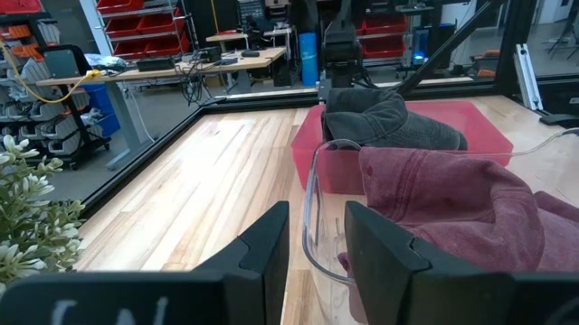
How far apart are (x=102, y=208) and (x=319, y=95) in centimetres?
52.3

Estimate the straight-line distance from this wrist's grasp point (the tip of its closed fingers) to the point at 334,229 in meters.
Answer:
0.229

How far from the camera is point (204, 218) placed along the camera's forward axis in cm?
37.7

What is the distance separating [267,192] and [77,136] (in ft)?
9.843

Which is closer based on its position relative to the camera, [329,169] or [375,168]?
[375,168]

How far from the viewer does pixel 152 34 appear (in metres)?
4.253

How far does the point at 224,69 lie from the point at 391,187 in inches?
76.85

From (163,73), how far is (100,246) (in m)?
2.049

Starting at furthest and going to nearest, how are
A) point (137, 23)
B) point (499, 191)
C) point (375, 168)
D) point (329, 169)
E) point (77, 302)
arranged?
point (137, 23)
point (329, 169)
point (375, 168)
point (499, 191)
point (77, 302)

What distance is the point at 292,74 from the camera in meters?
3.142

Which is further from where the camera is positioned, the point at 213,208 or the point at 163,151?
the point at 163,151

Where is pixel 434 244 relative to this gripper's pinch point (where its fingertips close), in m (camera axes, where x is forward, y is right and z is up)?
(0.068, 0.077, -0.029)

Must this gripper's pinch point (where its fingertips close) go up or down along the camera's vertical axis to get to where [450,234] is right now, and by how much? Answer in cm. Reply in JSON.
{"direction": "down", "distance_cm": 2.4}

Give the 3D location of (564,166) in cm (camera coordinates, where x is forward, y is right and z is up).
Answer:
(39.6, 37.2, -0.2)

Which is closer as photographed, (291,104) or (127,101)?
(291,104)

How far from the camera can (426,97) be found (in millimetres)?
712

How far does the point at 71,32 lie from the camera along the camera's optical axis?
3.554m

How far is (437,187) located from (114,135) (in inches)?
146.52

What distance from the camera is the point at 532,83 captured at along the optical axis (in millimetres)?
596

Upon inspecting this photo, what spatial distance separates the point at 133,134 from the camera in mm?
2733

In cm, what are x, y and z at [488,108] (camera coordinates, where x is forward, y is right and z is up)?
(61.4, 41.7, 12.0)

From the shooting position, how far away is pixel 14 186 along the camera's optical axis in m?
0.143

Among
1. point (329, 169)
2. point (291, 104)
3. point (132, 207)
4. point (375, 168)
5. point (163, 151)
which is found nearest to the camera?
point (375, 168)

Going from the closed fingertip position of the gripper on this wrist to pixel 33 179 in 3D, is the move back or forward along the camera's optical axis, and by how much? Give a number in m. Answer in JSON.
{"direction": "forward", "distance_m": 0.039}

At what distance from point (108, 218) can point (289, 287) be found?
281mm

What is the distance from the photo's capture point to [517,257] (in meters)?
0.170

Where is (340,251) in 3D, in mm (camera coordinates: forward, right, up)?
(300, 50, -88)
